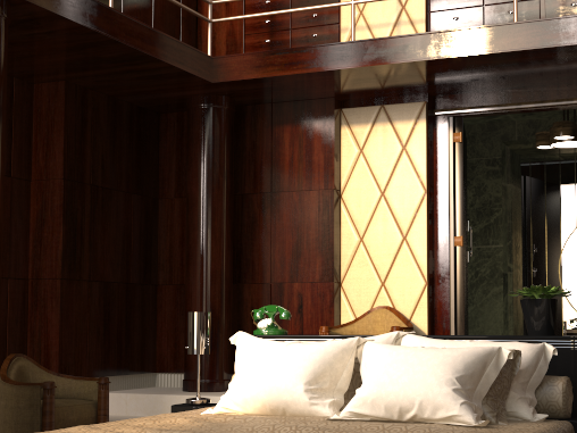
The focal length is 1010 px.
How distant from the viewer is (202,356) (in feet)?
21.2

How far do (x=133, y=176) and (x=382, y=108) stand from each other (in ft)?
5.73

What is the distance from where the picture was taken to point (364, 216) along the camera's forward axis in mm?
6583

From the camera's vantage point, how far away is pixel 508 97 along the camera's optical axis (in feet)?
20.9

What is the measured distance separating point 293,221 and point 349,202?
39 cm

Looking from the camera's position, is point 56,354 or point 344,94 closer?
point 56,354

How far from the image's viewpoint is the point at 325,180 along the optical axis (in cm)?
663

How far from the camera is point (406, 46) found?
5.78 metres

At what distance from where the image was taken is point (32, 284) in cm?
625

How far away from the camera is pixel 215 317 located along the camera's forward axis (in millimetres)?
6506

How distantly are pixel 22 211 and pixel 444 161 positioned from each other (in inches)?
105

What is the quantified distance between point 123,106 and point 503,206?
304 cm

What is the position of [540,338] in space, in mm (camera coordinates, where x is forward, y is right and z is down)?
(3819, 968, 468)

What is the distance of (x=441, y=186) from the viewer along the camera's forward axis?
21.4ft

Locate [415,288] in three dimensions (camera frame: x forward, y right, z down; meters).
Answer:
(6.38, 0.81, 0.46)

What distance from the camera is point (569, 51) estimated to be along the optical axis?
5.49 metres

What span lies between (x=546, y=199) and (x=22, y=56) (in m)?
4.27

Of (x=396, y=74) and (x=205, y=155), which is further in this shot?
(x=205, y=155)

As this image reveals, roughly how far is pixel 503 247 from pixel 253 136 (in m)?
2.26

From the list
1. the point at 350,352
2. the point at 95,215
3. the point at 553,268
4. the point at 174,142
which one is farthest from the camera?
the point at 553,268

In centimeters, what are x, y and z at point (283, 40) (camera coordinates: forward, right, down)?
(704, -3, -122)

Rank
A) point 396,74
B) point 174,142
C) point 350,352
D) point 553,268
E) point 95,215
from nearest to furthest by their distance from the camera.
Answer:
point 350,352 → point 396,74 → point 95,215 → point 174,142 → point 553,268

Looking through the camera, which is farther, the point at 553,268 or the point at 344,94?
the point at 553,268
